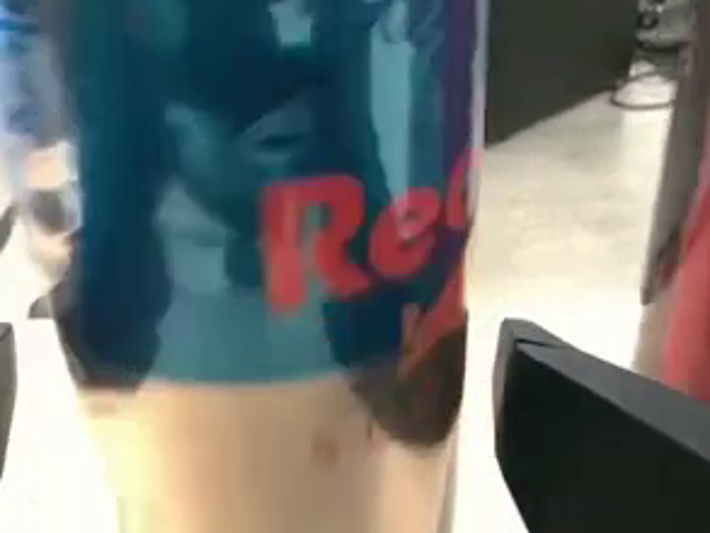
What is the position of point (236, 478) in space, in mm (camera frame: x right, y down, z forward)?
(-12, 22, 81)

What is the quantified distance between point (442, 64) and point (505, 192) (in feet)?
6.654

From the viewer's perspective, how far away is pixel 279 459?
8.0 centimetres

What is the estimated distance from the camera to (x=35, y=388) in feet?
0.554

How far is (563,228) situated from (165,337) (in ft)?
6.219

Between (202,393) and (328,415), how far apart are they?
0.50 inches

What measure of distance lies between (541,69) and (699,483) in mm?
2335

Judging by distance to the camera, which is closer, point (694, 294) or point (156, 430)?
point (156, 430)

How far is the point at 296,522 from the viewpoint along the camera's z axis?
86mm

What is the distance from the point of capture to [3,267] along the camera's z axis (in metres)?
1.918

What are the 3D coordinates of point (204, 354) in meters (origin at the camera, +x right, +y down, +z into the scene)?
(-0.014, 0.008, 0.071)

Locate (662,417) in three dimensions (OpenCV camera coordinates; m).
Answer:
(0.030, 0.015, 0.088)

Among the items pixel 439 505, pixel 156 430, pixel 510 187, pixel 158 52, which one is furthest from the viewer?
pixel 510 187

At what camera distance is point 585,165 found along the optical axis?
2140mm

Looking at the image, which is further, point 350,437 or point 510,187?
point 510,187

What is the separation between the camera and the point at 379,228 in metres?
0.070

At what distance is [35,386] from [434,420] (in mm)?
114

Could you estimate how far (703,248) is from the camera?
10.2cm

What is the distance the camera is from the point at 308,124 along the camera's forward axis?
6.1 centimetres

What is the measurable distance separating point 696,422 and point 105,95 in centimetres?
6.6

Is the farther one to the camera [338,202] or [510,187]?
[510,187]

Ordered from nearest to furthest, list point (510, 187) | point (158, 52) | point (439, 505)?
1. point (158, 52)
2. point (439, 505)
3. point (510, 187)

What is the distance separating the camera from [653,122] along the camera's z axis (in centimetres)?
232.2
